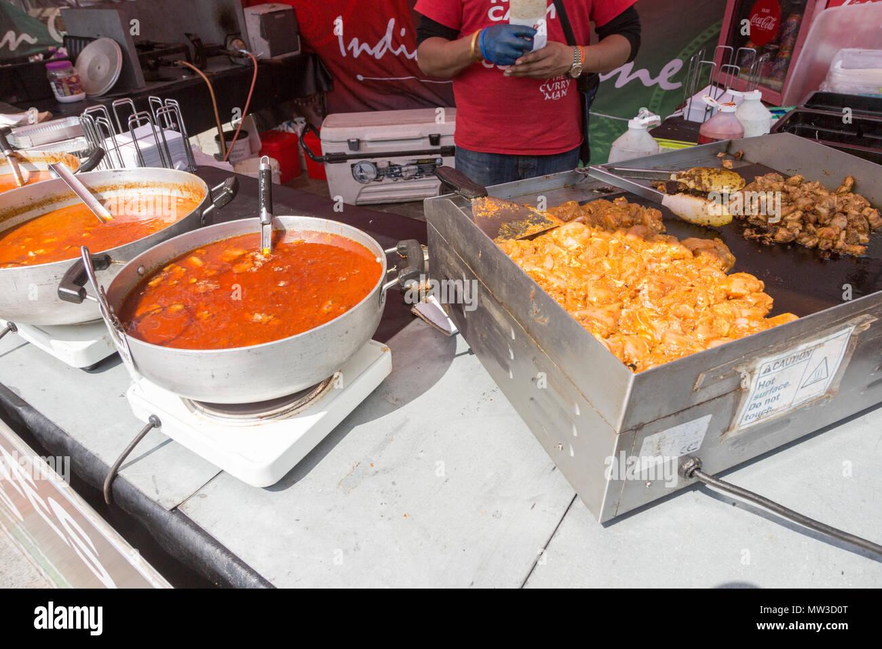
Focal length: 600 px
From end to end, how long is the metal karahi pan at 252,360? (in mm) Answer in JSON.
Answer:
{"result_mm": 411}
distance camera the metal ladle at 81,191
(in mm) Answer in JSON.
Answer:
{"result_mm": 1076}
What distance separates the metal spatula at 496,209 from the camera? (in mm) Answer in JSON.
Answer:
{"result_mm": 1001}
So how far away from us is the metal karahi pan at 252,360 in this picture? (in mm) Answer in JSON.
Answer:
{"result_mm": 666}
